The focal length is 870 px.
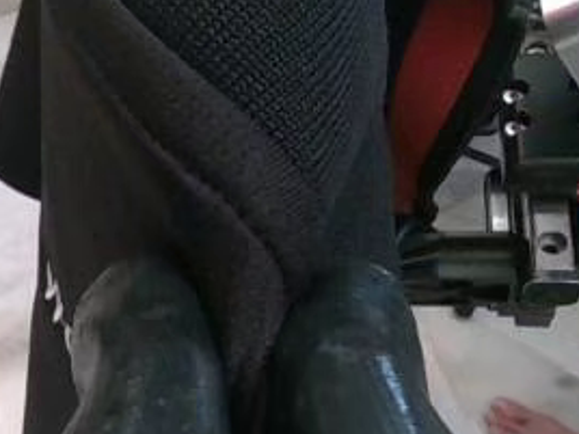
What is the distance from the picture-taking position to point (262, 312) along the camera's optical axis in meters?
0.077

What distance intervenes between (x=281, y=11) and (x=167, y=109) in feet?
0.047

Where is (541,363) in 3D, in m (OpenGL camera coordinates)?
(0.295, -0.176, -1.071)

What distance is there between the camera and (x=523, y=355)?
107.4cm

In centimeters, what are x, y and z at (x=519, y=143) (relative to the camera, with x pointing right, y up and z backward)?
(5.2, 1.6, -21.0)

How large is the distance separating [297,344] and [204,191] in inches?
0.68

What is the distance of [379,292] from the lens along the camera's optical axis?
79mm

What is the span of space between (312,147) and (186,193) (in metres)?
0.013

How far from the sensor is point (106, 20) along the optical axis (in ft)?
0.279

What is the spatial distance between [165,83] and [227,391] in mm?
30

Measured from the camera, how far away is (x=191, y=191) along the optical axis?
80 millimetres

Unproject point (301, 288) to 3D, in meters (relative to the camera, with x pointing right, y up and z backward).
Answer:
(0.001, -0.007, -0.081)

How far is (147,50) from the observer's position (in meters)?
0.083

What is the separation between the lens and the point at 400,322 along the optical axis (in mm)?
77

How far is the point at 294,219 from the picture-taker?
82mm

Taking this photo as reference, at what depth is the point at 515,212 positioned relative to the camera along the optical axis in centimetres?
21.7
